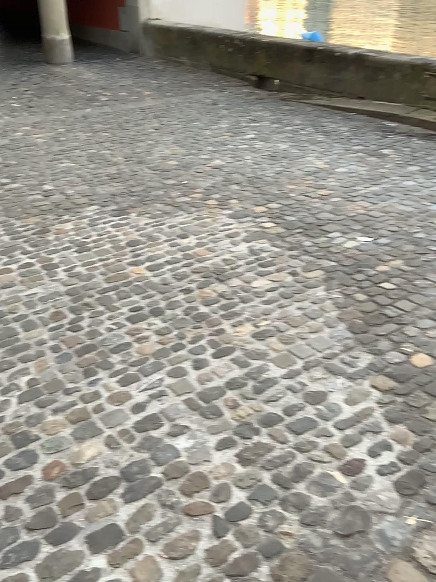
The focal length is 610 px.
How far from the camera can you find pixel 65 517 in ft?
6.04

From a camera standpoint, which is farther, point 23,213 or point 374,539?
point 23,213

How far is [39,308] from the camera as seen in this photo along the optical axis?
2921 millimetres

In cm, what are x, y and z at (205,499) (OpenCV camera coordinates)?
(-4, 64, 190)

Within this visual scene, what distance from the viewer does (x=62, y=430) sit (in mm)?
2173

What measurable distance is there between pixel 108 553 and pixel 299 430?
2.59 ft

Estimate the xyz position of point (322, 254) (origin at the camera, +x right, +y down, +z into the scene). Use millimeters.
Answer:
(604, -215, 3528)

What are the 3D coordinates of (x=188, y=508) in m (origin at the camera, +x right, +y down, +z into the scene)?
(-0.09, 0.66, 1.87)

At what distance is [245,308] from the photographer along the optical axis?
2.97 m

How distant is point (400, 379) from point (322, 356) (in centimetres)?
32

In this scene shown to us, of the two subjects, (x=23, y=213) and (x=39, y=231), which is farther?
(x=23, y=213)

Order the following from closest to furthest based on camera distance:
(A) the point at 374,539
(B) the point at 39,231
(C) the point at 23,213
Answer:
(A) the point at 374,539 → (B) the point at 39,231 → (C) the point at 23,213

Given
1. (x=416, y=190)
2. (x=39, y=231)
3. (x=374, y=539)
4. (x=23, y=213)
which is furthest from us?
(x=416, y=190)

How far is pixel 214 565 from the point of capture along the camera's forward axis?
1.70m

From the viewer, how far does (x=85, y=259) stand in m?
3.41

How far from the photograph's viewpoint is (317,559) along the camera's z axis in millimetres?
1717

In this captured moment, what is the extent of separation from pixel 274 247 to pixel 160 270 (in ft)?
2.36

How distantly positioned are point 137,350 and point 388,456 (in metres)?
1.11

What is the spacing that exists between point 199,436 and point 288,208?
7.78 feet

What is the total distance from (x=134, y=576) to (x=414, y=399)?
124 centimetres

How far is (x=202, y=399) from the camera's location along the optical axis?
2.33 m

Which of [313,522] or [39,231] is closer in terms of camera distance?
[313,522]

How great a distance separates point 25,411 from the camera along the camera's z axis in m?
2.26
